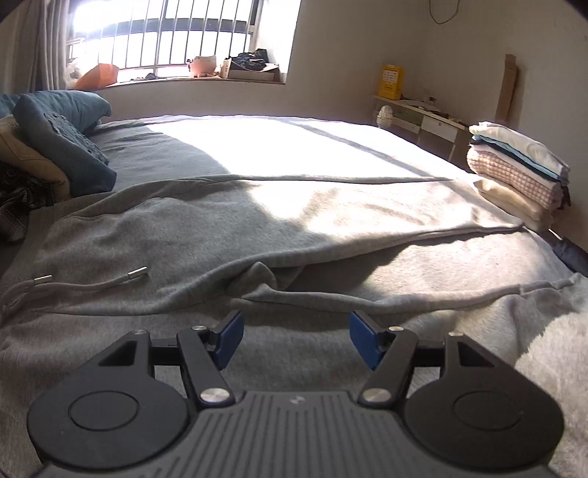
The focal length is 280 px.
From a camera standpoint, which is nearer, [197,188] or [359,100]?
[197,188]

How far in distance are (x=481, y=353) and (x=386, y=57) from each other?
235.5 cm

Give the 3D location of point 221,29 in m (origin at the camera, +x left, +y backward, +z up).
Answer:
(0.651, -1.709, 1.877)

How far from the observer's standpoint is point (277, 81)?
65.02 inches

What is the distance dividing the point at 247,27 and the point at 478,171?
226.9 centimetres

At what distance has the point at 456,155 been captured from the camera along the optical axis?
4.727 ft

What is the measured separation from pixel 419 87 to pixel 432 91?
0.14 m

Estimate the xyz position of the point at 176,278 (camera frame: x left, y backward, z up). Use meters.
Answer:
(0.109, -0.230, -0.026)

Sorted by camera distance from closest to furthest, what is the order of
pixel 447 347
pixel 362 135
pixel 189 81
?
1. pixel 447 347
2. pixel 362 135
3. pixel 189 81

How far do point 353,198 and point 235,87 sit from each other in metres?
1.50

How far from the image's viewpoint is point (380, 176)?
57.2cm

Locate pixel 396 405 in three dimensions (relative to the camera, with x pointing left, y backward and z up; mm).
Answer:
(-26, -59, -40)

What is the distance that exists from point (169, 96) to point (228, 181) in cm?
144.0

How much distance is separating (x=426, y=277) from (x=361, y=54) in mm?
2037

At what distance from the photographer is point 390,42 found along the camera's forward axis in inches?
64.72

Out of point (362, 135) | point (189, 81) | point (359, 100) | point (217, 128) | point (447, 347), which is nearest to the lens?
point (447, 347)

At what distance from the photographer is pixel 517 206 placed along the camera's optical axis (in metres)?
0.56

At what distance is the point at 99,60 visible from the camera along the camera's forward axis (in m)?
1.34

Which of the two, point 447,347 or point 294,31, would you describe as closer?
point 447,347

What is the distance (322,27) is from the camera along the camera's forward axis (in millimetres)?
1445

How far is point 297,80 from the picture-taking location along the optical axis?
1606 mm

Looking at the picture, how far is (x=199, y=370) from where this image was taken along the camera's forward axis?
7.2cm

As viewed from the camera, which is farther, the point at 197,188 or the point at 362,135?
the point at 362,135
